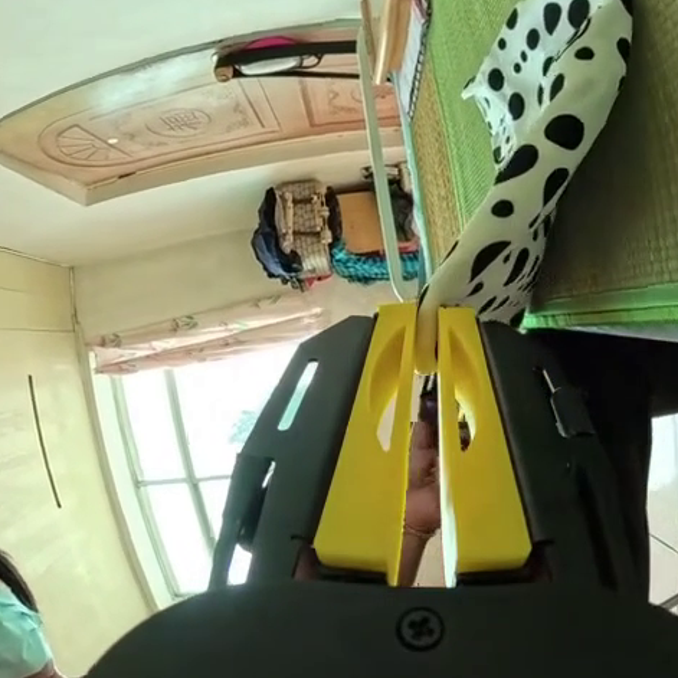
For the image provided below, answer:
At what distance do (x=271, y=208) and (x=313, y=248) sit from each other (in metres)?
0.357

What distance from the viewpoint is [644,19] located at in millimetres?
149

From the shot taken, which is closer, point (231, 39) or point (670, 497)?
point (670, 497)

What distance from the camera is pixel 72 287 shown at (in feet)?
10.892

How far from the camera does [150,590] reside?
347.8 cm

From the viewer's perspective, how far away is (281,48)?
115.8 centimetres

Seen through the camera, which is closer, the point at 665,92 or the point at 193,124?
the point at 665,92

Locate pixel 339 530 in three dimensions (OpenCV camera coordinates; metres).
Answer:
(-0.001, 0.033, 0.066)

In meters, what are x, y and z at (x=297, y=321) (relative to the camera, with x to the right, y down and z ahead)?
(-0.330, -0.132, 3.165)

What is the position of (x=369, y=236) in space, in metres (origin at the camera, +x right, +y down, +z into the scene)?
(0.183, -0.646, 2.492)

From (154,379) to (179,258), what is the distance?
46.58 inches

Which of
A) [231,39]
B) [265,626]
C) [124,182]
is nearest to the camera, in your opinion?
[265,626]

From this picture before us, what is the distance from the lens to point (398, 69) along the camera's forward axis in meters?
0.859

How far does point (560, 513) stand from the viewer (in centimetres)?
6.0

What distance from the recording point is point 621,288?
23.9cm

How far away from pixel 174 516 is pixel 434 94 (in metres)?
4.240

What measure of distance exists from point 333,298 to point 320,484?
10.171ft

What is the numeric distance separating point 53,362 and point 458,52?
3.685m

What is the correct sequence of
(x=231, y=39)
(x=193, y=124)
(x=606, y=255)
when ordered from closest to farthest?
1. (x=606, y=255)
2. (x=231, y=39)
3. (x=193, y=124)

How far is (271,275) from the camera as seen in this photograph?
8.955 ft

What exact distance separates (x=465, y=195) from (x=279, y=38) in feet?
3.405

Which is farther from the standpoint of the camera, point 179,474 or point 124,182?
point 179,474

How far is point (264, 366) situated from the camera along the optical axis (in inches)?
138.34
